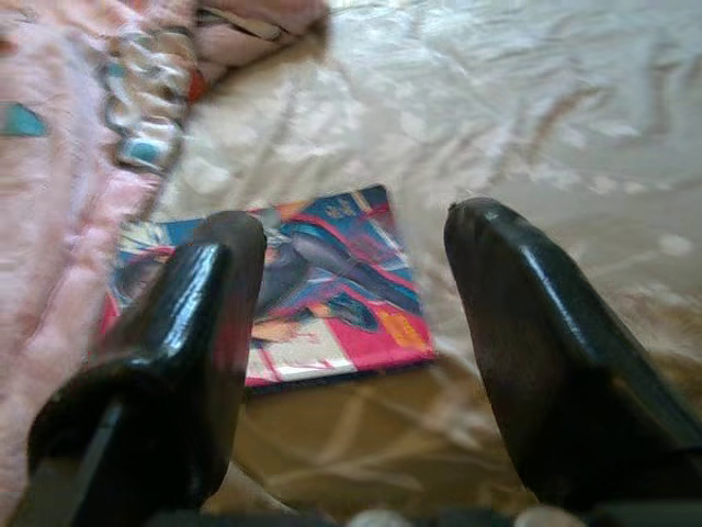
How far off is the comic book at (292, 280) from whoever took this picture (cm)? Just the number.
31.1
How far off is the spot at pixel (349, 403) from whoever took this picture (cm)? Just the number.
27.3
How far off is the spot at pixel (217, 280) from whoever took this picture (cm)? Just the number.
6.7
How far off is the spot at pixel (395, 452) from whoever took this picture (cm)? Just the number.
27.1
